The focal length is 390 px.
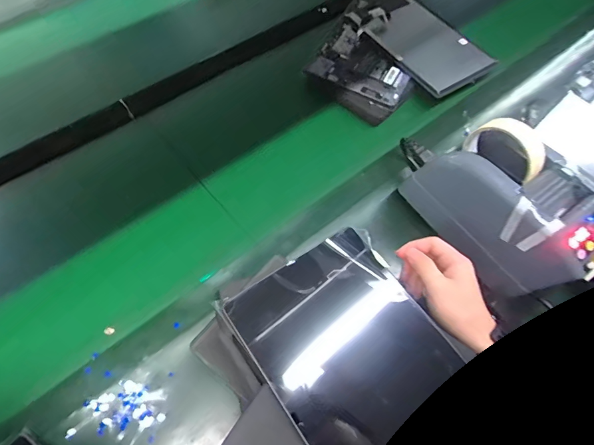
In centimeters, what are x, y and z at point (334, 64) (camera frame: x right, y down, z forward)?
(6.5, -27.5, 68.4)

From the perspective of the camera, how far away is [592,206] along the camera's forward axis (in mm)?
450

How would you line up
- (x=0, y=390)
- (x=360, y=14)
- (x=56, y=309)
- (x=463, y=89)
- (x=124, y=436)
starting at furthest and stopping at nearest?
(x=360, y=14) → (x=463, y=89) → (x=56, y=309) → (x=0, y=390) → (x=124, y=436)

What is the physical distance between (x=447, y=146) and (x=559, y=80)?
7.89 inches

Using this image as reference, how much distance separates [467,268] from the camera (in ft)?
1.42

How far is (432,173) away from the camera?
499 millimetres

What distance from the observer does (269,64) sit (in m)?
0.64

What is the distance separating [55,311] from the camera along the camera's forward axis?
568 mm

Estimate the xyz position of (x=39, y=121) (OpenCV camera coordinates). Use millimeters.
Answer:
(-560, -221, 804)

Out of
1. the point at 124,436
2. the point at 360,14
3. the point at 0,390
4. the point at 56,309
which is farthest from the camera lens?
the point at 360,14

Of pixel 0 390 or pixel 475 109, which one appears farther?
pixel 475 109

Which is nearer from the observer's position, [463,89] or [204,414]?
[204,414]

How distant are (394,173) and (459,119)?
0.512 ft

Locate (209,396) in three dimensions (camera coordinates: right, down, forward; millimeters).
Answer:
(-100, 198, 434)

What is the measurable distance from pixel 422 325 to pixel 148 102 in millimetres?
521

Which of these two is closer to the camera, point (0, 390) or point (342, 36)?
point (0, 390)

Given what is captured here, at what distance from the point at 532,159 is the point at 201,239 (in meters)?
0.48

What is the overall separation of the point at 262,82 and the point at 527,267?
1.537ft

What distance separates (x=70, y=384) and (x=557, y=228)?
54.3 centimetres

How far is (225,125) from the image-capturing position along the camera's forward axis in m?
0.67

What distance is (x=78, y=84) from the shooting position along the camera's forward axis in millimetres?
886

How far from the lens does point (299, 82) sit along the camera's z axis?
655mm

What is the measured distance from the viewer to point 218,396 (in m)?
0.44
